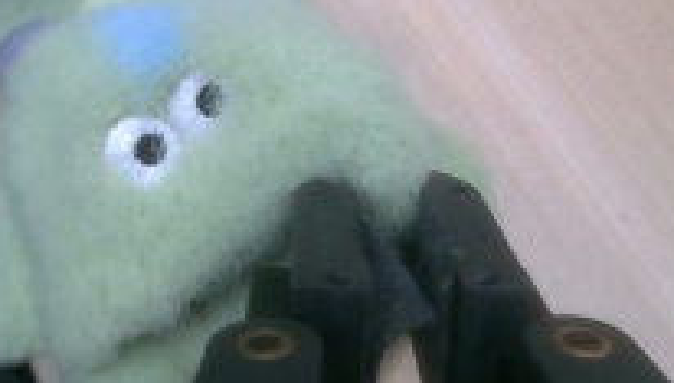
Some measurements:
**Of the surface at (574, 211) and the surface at (453, 332), which one is farther from the camera? Tell me briefly.**
the surface at (574, 211)

**How far does the camera sit from the surface at (220, 181)? Tell me briefly.**
Roughly 9.3 cm from the viewpoint.

**Distance of the surface at (63, 116) from the lens? Tell me briefly.**
Roughly 10.3 cm from the viewpoint.

**Say the depth of the surface at (354, 315). Tell me briefly.**
Somewhere near 7.0 cm.

**between the surface at (211, 86) and the surface at (580, 106) which is further from camera
Tell me briefly.**
The surface at (580, 106) is farther.

